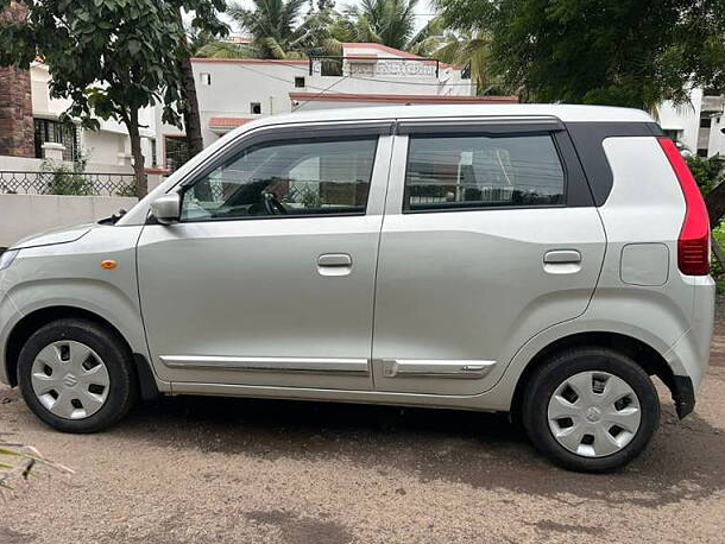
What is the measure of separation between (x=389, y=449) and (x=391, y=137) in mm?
1843

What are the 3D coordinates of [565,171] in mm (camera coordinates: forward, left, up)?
(3365, -1087, 539)

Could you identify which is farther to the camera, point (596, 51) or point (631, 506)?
point (596, 51)

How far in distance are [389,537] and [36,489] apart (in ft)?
6.06

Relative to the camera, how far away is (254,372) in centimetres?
359

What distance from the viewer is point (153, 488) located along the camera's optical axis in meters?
3.24

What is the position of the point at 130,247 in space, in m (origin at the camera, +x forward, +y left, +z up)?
(3.59, 1.34, 0.14)

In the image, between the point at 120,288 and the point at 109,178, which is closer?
the point at 120,288

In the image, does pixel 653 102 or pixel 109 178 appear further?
pixel 109 178

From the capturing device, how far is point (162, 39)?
8.16 metres

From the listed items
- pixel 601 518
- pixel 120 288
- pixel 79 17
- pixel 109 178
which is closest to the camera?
pixel 601 518

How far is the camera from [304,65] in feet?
62.2

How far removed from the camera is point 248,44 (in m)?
31.9

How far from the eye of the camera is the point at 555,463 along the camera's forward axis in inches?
138

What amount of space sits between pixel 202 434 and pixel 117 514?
99 cm

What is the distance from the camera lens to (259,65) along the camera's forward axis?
19214mm

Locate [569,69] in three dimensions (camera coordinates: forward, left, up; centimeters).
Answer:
(867, -287, 280)

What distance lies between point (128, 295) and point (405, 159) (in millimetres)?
1771

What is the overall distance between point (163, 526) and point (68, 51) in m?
7.45

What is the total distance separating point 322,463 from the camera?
11.7 feet

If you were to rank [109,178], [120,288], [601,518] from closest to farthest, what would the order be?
[601,518] < [120,288] < [109,178]

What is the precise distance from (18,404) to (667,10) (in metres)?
7.95

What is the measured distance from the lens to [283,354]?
3.54 meters
